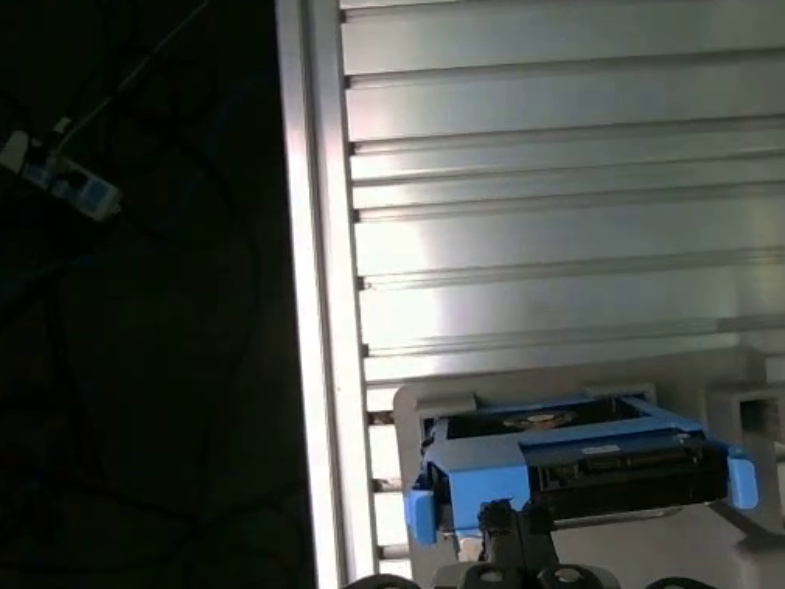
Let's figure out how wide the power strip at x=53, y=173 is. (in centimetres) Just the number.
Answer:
7.5
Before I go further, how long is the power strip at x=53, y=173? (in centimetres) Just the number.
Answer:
23.6
